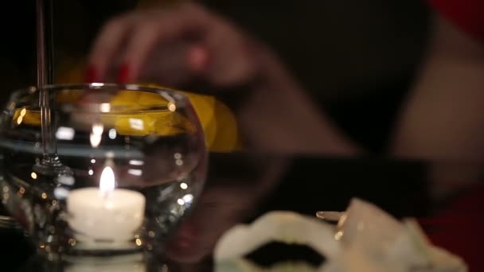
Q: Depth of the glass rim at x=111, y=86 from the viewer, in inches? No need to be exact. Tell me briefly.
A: Depth: 19 inches.
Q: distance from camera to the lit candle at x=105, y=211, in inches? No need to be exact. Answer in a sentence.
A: The depth is 17 inches.
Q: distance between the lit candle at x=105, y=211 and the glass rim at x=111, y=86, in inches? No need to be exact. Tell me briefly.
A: Roughly 3 inches.
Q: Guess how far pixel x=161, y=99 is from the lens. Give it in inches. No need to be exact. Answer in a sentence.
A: I'd say 18 inches.
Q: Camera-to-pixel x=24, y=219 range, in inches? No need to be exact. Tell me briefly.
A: Looks like 16 inches.
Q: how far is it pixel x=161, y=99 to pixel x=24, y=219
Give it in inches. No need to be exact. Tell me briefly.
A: Roughly 4 inches.
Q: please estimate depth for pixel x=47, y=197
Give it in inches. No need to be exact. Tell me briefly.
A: 17 inches, roughly.
